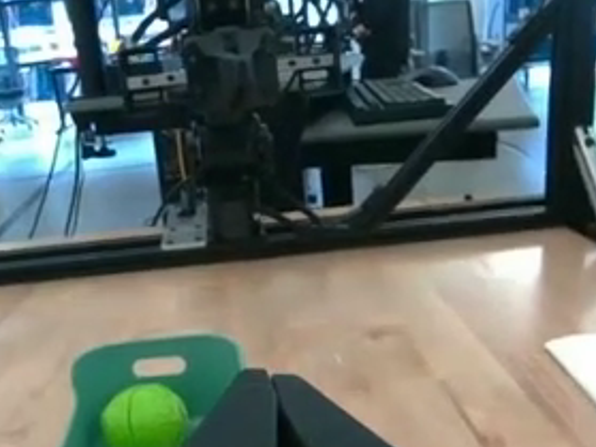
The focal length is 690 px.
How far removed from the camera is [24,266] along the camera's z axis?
73.2 centimetres

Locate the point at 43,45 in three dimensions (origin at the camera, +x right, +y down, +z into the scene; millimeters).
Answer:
(-1736, -1203, 4653)

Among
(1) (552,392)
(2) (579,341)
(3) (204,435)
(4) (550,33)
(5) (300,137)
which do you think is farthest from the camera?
(5) (300,137)

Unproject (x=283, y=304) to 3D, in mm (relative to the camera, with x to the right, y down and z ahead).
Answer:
(-15, 74, 619)

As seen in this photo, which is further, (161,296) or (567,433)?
(161,296)

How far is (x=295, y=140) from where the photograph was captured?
3.611ft

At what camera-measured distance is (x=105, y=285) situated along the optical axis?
69.8cm

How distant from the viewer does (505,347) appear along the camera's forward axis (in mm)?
518

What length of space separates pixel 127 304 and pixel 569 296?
39.0 cm

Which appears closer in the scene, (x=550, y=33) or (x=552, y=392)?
(x=552, y=392)

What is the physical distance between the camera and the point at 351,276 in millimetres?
674

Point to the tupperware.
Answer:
(167, 373)

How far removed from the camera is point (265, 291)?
651 mm

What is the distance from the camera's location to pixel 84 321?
1.994 feet

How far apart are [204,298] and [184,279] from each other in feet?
0.209

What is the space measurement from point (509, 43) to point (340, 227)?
0.819ft

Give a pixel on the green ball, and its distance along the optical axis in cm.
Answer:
[146, 418], 37.4 cm

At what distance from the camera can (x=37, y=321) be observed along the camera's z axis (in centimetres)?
61.4

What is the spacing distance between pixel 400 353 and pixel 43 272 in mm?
414
